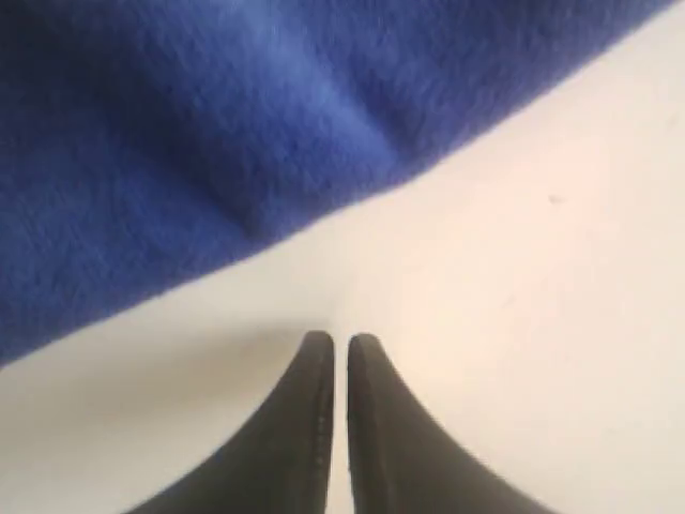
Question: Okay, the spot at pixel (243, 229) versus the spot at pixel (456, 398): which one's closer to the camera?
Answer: The spot at pixel (243, 229).

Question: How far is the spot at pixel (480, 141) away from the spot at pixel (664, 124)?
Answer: 4.3 cm.

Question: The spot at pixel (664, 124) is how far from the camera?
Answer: 11.7 cm.

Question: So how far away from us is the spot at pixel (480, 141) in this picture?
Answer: 10.9 cm.

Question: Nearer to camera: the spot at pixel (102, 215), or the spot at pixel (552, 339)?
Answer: The spot at pixel (102, 215).

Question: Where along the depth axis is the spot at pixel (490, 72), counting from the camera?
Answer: 9.6 cm.

